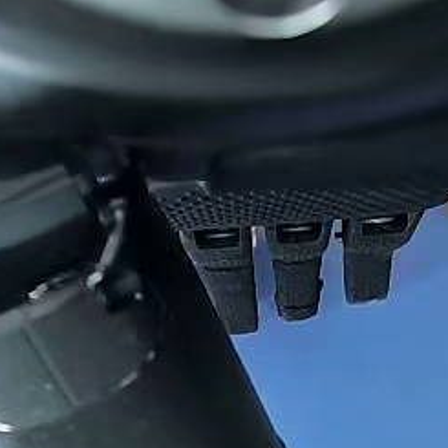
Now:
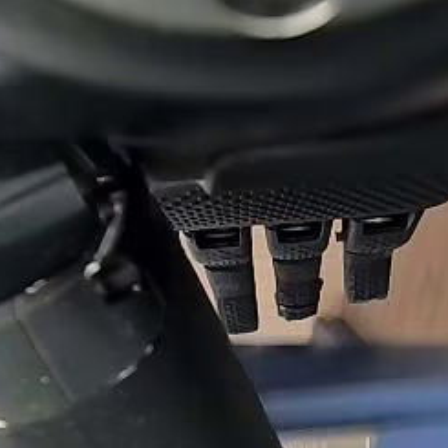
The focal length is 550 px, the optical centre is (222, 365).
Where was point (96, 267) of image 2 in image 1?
moved
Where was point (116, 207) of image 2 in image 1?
on the gripper
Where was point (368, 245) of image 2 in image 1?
on the gripper
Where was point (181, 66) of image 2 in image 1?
on the gripper
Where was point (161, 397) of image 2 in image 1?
on the gripper
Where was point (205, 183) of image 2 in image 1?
on the gripper
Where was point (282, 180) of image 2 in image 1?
on the gripper
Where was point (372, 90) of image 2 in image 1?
on the gripper
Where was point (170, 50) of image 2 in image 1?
on the gripper
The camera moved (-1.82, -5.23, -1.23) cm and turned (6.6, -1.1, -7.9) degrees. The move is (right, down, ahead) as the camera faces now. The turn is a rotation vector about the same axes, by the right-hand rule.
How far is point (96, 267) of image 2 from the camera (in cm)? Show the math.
Same point in image 1: it moved, so can't triangulate
Estimated depth ≈ 5.6 cm
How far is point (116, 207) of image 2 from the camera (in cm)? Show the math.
Same point in image 1: it moves with the camera, so can't triangulate
Estimated depth ≈ 5.8 cm
